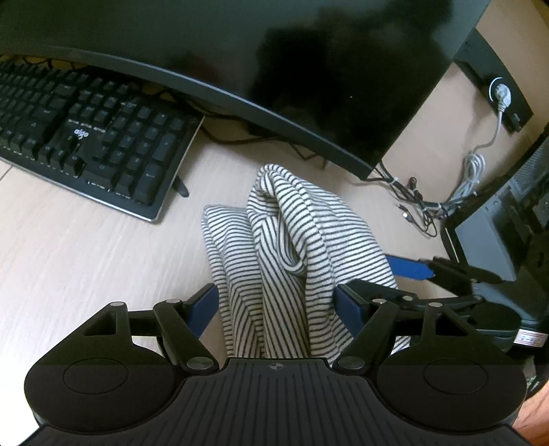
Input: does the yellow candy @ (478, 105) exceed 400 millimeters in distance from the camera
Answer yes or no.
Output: The camera can't see the yellow candy from here.
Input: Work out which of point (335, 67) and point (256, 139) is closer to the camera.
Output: That would be point (335, 67).
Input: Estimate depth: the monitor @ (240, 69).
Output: I'd say 195 millimeters.
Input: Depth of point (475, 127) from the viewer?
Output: Looks like 383 millimeters.
